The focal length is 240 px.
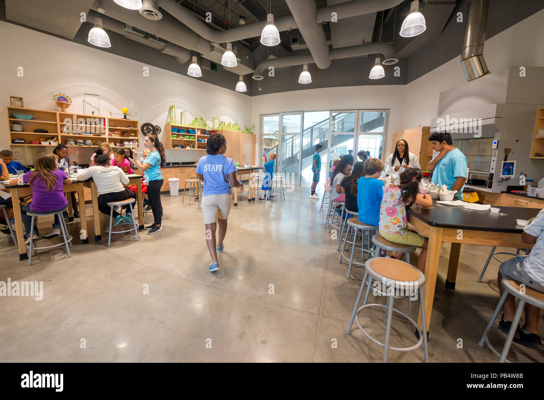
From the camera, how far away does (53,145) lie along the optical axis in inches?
219

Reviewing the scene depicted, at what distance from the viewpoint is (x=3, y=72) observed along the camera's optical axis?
16.3 feet

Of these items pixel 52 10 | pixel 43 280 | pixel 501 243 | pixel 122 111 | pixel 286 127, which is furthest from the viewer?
pixel 286 127

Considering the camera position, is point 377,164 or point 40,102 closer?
point 377,164

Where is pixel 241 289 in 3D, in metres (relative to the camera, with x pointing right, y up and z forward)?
(-0.33, -0.97, 2.57)

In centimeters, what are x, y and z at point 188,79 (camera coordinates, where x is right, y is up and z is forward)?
(-298, 432, 848)

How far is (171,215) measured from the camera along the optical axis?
534 cm

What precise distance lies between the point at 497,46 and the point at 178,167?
8.47 m

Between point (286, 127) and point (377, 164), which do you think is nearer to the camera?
point (377, 164)

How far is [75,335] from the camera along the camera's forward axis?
1.87m

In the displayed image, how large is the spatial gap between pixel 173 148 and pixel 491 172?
8.36m

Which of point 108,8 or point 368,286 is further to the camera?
point 108,8

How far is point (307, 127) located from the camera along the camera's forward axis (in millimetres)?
10305

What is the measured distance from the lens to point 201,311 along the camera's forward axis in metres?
2.21

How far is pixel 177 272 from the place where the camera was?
2.90 meters

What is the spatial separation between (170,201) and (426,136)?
7.26 meters

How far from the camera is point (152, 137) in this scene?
4023 millimetres

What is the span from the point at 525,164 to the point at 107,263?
661cm

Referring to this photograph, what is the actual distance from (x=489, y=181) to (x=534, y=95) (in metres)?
1.46

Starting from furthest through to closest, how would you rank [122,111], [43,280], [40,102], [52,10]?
[122,111], [40,102], [52,10], [43,280]

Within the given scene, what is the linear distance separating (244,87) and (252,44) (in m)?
3.77

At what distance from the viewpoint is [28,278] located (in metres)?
2.67

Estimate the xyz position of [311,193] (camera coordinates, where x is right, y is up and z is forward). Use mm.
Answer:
(1345, 225, 8000)
